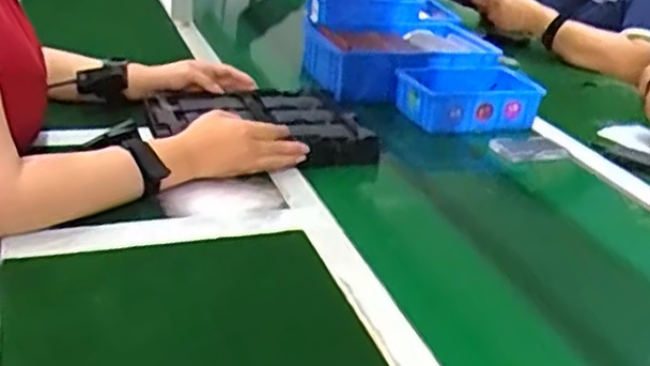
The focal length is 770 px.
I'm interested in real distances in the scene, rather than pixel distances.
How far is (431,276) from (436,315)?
0.186 feet

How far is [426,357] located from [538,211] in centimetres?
74.7

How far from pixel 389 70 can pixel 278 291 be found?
2.022 ft

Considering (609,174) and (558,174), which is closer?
(609,174)

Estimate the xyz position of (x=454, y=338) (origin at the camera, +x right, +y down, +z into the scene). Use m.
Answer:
(0.190, 0.227, 1.123)

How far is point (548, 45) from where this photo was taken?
162.5 centimetres

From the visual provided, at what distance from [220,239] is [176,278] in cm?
9.8

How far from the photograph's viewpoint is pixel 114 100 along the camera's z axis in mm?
1114

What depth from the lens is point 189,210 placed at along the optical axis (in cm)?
85.4

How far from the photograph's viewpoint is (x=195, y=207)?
2.830ft

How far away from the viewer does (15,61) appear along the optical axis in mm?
833

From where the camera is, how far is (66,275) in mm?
720

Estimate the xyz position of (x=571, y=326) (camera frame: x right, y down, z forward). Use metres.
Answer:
(0.391, 0.228, 1.220)

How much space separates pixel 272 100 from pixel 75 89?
278mm

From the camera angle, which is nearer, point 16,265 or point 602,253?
point 16,265

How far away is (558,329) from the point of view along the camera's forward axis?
1.205m

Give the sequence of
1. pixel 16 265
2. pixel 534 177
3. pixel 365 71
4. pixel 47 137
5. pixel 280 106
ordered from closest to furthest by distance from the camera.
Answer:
pixel 16 265, pixel 47 137, pixel 280 106, pixel 365 71, pixel 534 177

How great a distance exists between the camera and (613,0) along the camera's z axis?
164.4 cm

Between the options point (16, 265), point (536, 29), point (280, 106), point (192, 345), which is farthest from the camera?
point (536, 29)

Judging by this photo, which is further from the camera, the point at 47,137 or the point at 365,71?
the point at 365,71

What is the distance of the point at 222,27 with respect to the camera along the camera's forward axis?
270.7 centimetres

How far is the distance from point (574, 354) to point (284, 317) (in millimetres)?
699

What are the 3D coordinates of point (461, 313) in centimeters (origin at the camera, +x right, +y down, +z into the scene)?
(20.1, 19.2, 113.5)
